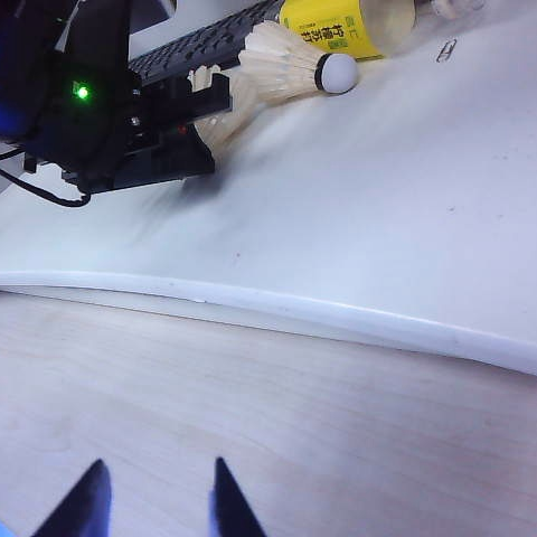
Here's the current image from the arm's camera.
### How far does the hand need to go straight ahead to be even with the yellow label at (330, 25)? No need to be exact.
Approx. 36 cm.

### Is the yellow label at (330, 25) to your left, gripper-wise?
nope

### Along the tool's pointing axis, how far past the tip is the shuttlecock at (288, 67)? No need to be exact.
About 34 cm.

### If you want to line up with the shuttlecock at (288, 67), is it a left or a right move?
For the shuttlecock at (288, 67), it's right.

